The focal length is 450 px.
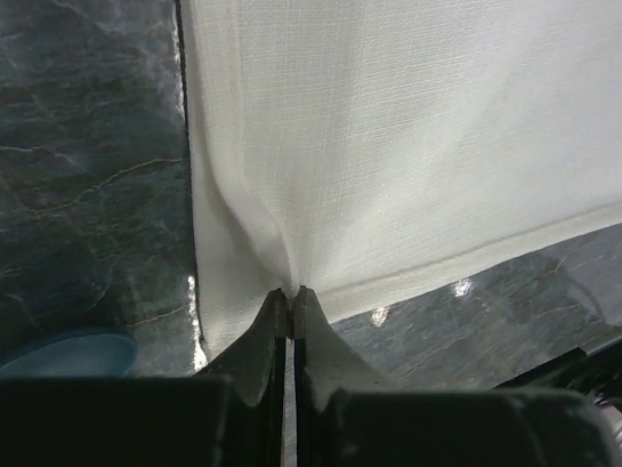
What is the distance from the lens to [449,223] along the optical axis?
187 mm

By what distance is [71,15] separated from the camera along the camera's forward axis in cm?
8.4

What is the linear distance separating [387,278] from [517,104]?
82 millimetres

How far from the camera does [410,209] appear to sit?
0.556 feet

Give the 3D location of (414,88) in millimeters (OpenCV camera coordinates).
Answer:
(31, -44, 138)

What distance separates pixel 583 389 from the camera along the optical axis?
0.44 meters

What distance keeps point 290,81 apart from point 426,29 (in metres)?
0.04

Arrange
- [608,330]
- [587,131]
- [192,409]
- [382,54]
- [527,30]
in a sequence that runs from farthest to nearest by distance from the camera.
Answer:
1. [608,330]
2. [587,131]
3. [527,30]
4. [382,54]
5. [192,409]

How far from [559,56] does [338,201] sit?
0.10 meters

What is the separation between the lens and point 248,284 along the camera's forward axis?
0.489ft

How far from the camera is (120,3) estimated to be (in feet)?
0.28

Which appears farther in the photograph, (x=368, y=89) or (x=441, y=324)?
(x=441, y=324)

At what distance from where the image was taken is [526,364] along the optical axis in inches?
13.43

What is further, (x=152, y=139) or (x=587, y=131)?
(x=587, y=131)

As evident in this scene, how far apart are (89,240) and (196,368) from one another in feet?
0.22

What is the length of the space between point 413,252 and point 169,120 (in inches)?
4.60

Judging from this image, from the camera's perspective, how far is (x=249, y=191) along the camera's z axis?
0.13 m

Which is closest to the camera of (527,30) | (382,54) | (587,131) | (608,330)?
(382,54)

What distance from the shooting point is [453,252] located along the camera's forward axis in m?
0.20

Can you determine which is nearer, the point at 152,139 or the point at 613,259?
the point at 152,139

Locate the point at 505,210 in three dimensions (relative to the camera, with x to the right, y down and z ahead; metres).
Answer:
(0.086, -0.010, 0.202)

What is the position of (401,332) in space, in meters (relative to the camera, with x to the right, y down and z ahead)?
(0.044, 0.048, 0.217)
